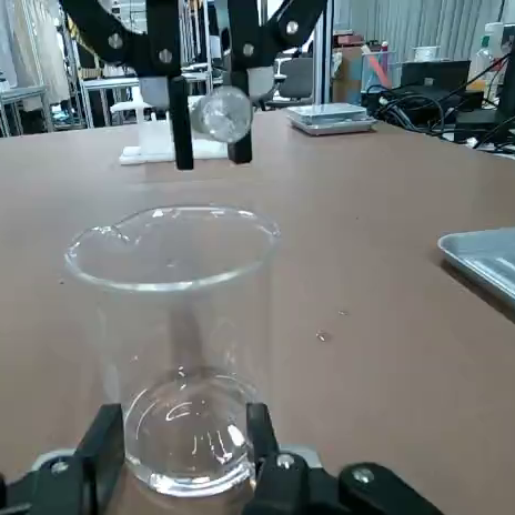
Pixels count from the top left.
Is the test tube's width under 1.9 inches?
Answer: Yep
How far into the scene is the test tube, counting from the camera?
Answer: About 9.5 inches
